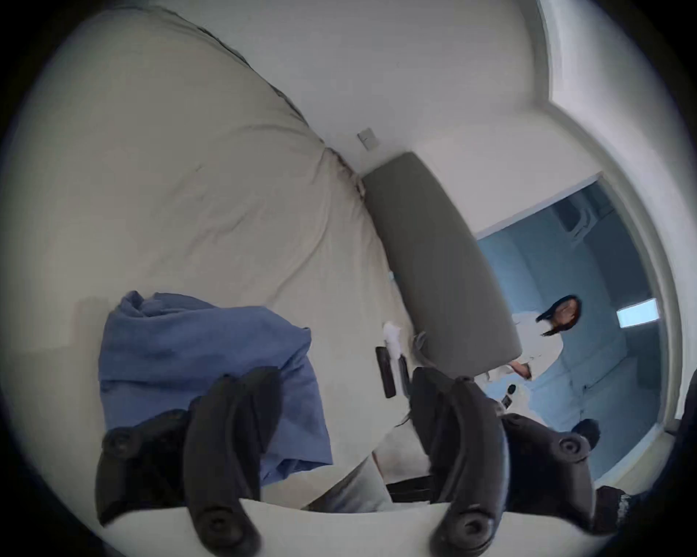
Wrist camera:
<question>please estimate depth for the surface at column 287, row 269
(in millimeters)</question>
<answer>The distance between the lens and the surface at column 287, row 269 is 357 mm.</answer>
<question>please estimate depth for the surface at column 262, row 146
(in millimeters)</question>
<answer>The distance between the lens and the surface at column 262, row 146 is 440 mm.</answer>
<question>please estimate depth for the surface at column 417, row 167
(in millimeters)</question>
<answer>The distance between the lens and the surface at column 417, row 167 is 1257 mm.</answer>
